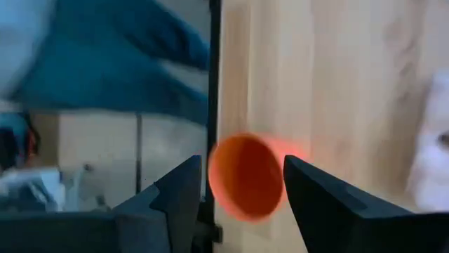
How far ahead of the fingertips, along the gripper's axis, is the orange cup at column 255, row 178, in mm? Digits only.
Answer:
146
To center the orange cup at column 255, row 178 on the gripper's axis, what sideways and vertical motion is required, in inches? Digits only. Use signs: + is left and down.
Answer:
-1.0, 4.0
